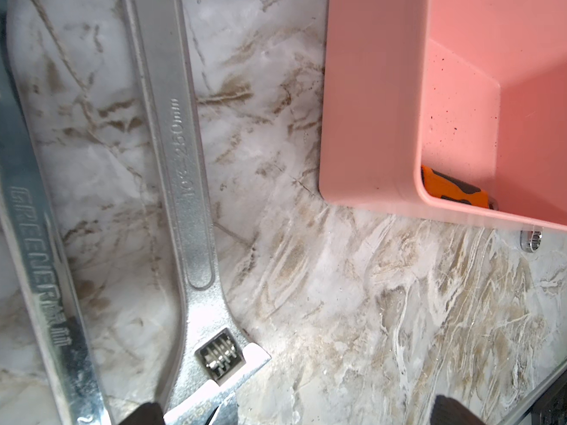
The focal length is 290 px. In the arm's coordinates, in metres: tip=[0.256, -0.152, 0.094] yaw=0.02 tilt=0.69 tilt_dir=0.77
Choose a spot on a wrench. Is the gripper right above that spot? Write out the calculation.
Wrench: at (219, 357)
Spot straight below the gripper: (231, 348)
Offset right in the image ≈ -0.006 m
Offset up in the image ≈ -0.004 m
Image right, in the arm's axes = (cos(yaw), sin(yaw)) = (cos(0.02), sin(0.02)) = (1.000, 0.020)
Image up, in the arm's axes = (-sin(yaw), cos(yaw)) = (-0.020, 1.000)
Move = offset right * image right + offset up * image up = -0.006 * (1.000, 0.020) + (-0.004) * (-0.020, 1.000) = (-0.006, -0.004) m
Target = tip + move = (0.256, -0.152) + (-0.006, -0.004) = (0.250, -0.156) m
Distance to move = sqrt((-0.006)^2 + (-0.004)^2) = 0.007 m
Lined up (within 0.02 m)? 0.007 < 0.02, so yes
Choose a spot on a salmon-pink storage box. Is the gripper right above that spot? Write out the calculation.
Salmon-pink storage box: at (471, 84)
Spot straight below the gripper: (231, 348)
Offset right in the image ≈ 0.224 m
Offset up in the image ≈ 0.188 m
Image right, in the arm's axes = (cos(yaw), sin(yaw)) = (cos(0.02), sin(0.02)) = (1.000, 0.020)
Image up, in the arm's axes = (-sin(yaw), cos(yaw)) = (-0.020, 1.000)
Move = offset right * image right + offset up * image up = 0.224 * (1.000, 0.020) + 0.188 * (-0.020, 1.000) = (0.220, 0.192) m
Target = tip + move = (0.256, -0.152) + (0.220, 0.192) = (0.476, 0.040) m
Distance to move = sqrt(0.220^2 + 0.192^2) = 0.292 m
Lined up (within 0.02 m)? 0.292 >= 0.02, so no
